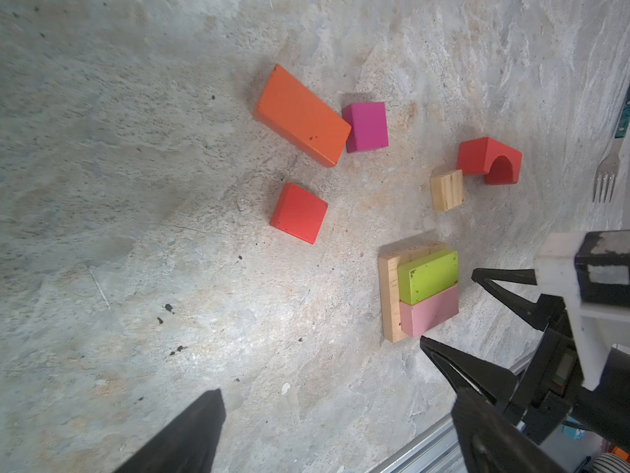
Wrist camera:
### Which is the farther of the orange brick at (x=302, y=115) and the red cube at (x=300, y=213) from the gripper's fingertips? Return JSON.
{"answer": "orange brick"}

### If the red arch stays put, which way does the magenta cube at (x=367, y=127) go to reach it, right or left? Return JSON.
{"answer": "right"}

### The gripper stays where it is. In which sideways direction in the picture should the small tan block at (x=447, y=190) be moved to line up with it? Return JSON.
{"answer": "left"}

